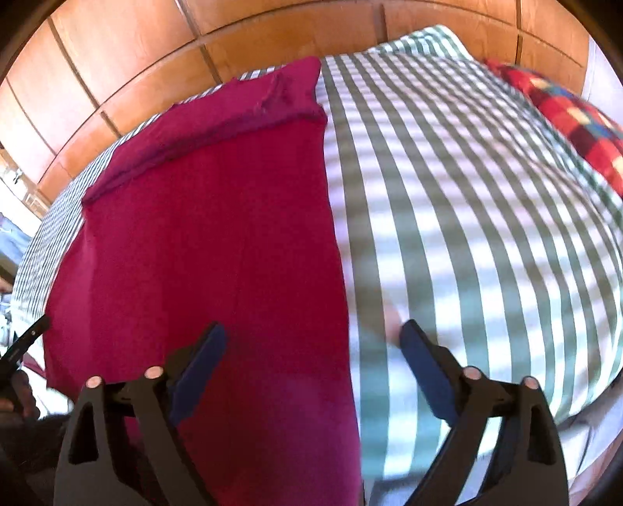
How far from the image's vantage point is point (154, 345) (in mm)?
141

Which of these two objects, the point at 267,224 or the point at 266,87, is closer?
the point at 267,224

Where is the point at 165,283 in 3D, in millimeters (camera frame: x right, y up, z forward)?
(-107, -19, 162)

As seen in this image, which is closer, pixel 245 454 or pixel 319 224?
pixel 245 454

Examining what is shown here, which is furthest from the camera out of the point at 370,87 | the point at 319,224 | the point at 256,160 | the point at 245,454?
the point at 370,87

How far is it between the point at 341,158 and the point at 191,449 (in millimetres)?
245

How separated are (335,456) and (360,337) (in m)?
0.068

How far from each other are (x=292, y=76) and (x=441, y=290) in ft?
0.990

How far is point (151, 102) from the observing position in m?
0.452

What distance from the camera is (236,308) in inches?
5.55

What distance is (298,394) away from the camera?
0.365 ft

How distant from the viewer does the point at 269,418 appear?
107mm

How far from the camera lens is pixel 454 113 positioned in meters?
0.198

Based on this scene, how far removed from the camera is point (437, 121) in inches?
7.70

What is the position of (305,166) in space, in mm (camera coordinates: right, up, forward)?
(3, 76, 186)

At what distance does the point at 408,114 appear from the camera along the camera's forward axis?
0.210 m

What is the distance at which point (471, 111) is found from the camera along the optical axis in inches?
7.72

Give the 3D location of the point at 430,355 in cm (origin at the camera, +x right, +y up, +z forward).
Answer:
(5.2, -3.9, 8.1)

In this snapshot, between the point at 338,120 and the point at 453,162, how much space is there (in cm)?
12.6

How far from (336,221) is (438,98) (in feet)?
0.801

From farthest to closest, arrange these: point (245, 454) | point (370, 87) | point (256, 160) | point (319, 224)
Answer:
point (370, 87) > point (256, 160) > point (319, 224) > point (245, 454)

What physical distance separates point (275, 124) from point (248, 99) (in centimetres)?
5.6

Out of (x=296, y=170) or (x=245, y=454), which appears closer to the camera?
(x=245, y=454)
